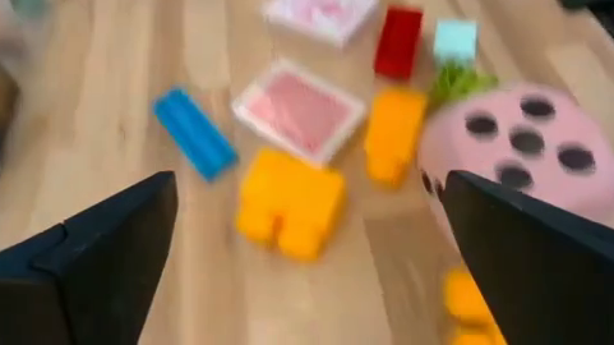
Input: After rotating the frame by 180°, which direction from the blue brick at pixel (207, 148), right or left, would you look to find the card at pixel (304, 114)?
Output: left
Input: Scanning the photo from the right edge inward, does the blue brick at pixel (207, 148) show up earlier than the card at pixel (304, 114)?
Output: no
